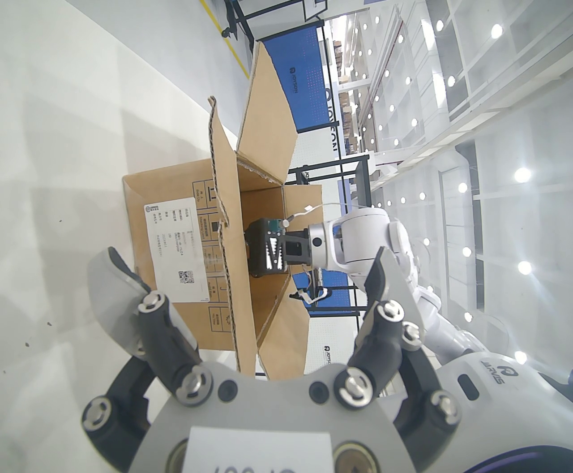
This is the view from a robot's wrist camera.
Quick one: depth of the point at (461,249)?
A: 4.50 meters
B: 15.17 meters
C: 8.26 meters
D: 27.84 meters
A
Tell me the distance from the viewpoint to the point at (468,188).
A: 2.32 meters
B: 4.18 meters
B
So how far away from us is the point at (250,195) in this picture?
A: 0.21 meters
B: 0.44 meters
B
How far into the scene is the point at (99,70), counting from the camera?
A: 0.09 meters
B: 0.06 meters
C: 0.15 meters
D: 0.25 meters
D
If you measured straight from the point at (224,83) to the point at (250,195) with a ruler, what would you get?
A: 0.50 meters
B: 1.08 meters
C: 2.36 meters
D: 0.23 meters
C
